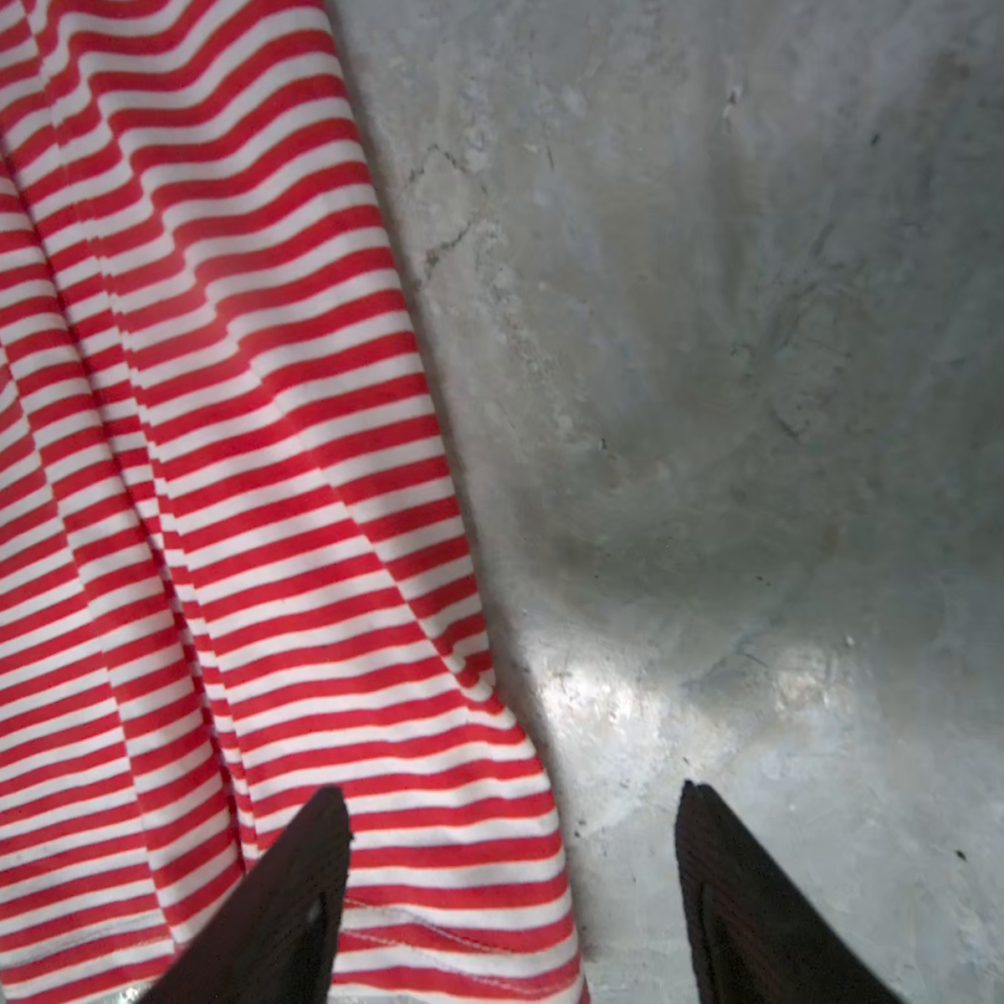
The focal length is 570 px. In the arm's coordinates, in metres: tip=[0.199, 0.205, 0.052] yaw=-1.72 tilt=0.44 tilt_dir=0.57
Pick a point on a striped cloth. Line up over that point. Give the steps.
Striped cloth: pixel (66, 197)
Where the gripper would land: (559, 681)
Error right in the picture ≈ -0.141 m
Error up in the picture ≈ 0.119 m
Picture right, in the arm's axes = (cos(yaw), sin(yaw)) = (cos(-1.72), sin(-1.72)) = (-0.149, -0.989)
Picture up, in the arm's axes = (-sin(yaw), cos(yaw)) = (0.989, -0.149)
Move = error right × picture right + error up × picture up = -0.141 × (-0.149, -0.989) + 0.119 × (0.989, -0.149) = (0.139, 0.122) m
New position = tip + move = (0.199, 0.205) + (0.139, 0.122) = (0.338, 0.327) m
Length of the move = √(0.139² + 0.122²) = 0.185 m
Lined up already (within 0.02 m)? 0.185 ≥ 0.02, so no
